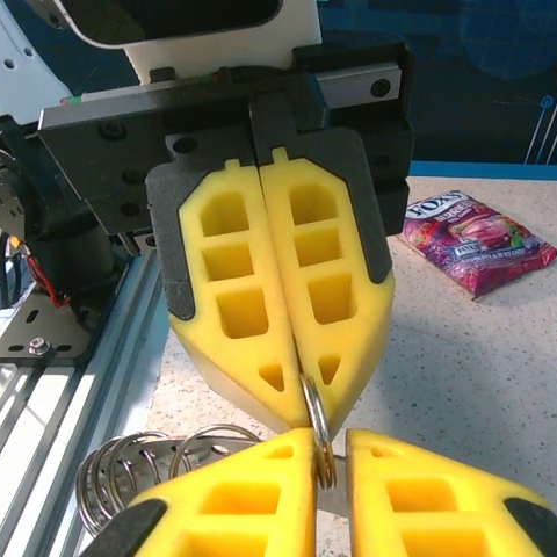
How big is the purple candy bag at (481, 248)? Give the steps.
True size ≈ 14.5 cm
Endpoints: (413, 203), (520, 275)
Size in the image = sqrt((520 - 413)^2 + (275 - 203)^2) = 129 px
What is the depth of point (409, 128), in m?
0.145
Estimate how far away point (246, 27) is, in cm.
10.2
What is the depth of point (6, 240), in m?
0.393
